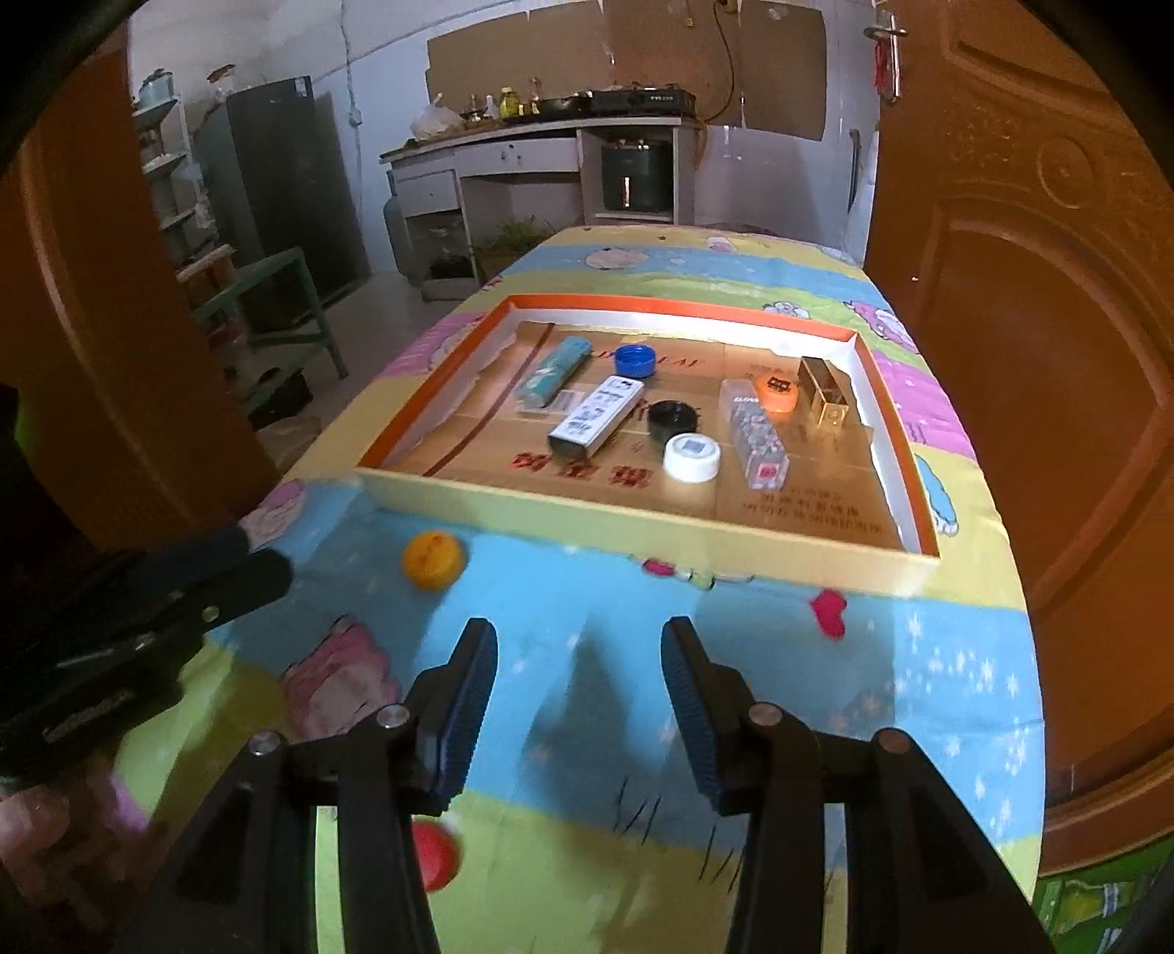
1. How wide should I open the fingers to get around the white cap near 691,455 (cm)?
3.0 cm
2. Along the viewing direction, how far away is the orange cap near 777,392 (cm)?
26.6 cm
3. Which is nearer in depth, the red cap near 434,855 or the yellow-orange cap near 433,559?
The red cap
4. Say which is nearer to the lens: the shallow cardboard tray or the gold box.
The shallow cardboard tray
